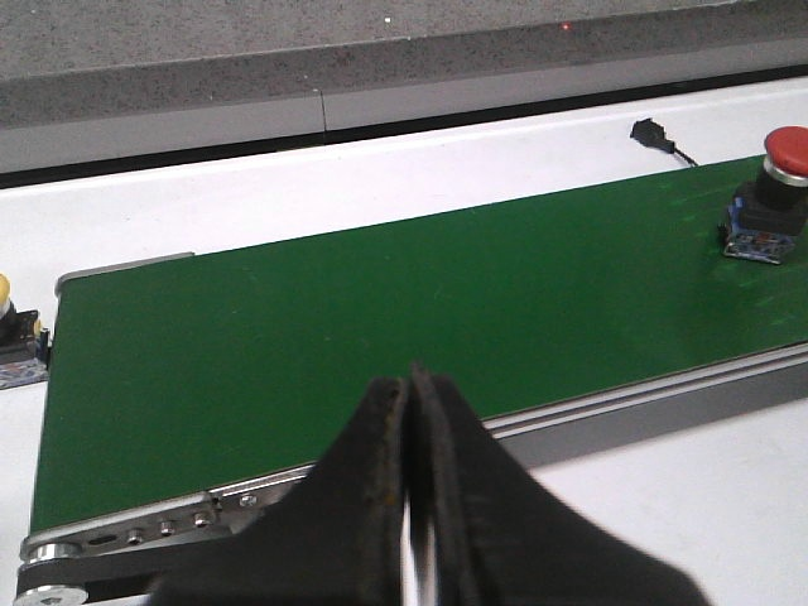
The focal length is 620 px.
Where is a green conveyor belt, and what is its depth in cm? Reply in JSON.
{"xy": [211, 369], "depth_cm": 32.2}
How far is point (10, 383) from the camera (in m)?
0.39
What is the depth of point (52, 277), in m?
0.45
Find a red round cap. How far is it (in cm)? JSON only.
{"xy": [787, 144], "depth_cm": 33.6}
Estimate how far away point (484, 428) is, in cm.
9.4
